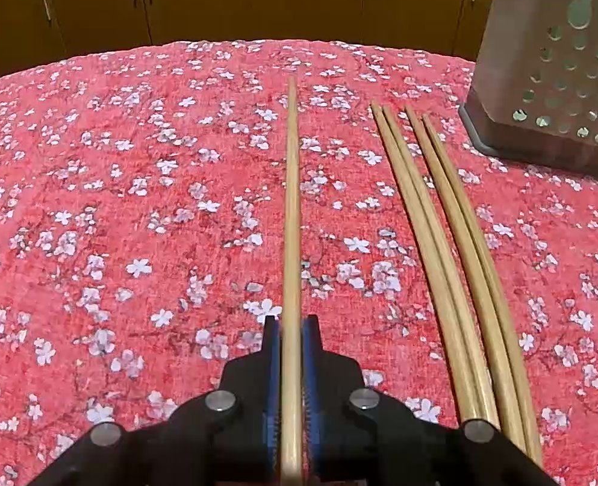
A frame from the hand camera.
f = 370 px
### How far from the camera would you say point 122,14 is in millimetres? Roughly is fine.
1035

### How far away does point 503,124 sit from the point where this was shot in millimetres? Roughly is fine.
189

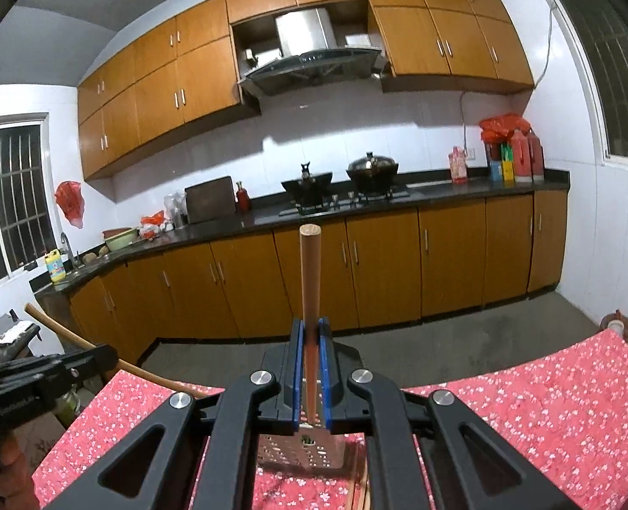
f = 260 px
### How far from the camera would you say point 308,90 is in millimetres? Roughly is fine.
1601

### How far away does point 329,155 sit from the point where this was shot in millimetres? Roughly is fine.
1734

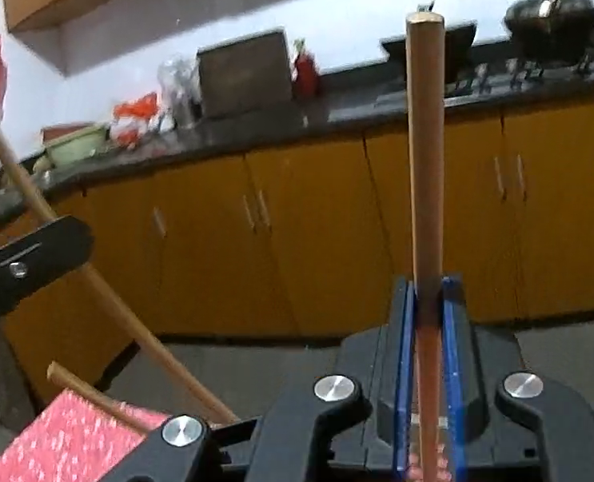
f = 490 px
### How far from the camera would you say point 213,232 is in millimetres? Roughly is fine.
1646

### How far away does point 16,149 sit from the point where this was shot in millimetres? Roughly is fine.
2101

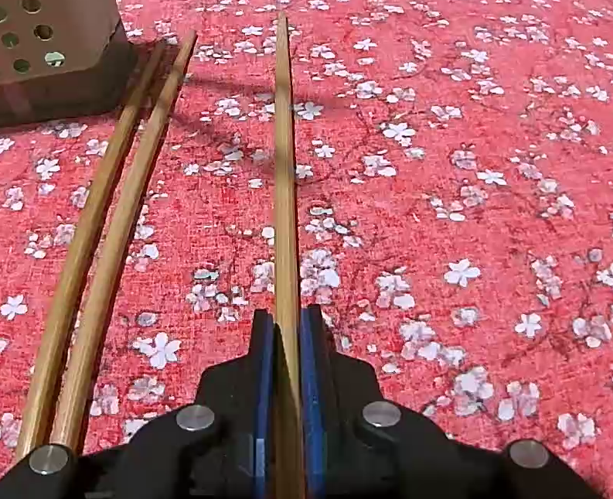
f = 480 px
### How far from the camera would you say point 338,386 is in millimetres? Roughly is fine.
94

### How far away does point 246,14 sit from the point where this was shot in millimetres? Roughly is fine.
241

